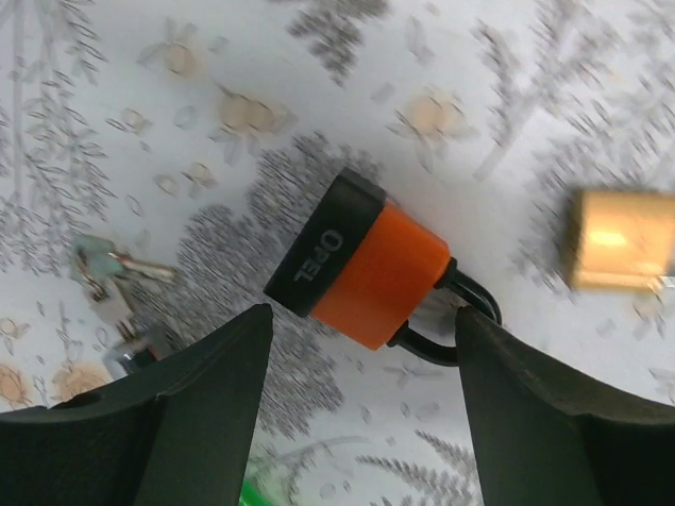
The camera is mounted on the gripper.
Query: side-to-side offset of the orange padlock at pixel (x=370, y=274) from fingertips
Report lengths in centimetres.
Result: Right 0.2 cm
Query: need to line the fingers up with the brass padlock at pixel (x=625, y=238), which way, left or right?
A. right B. left
Result: A.
